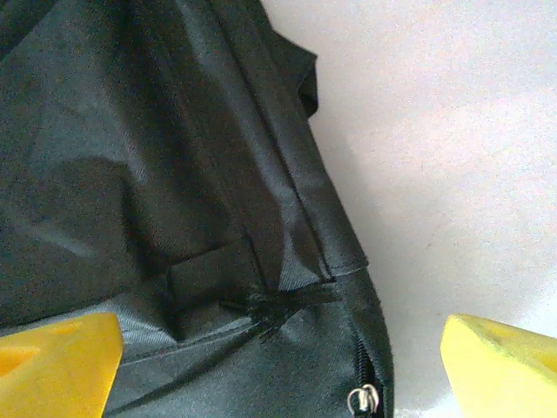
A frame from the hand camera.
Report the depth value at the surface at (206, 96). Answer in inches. 6.8 inches
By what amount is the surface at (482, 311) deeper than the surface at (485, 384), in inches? 4.5 inches
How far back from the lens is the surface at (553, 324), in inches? 7.1 inches
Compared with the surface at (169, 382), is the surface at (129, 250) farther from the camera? no
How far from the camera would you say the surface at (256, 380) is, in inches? 7.3 inches
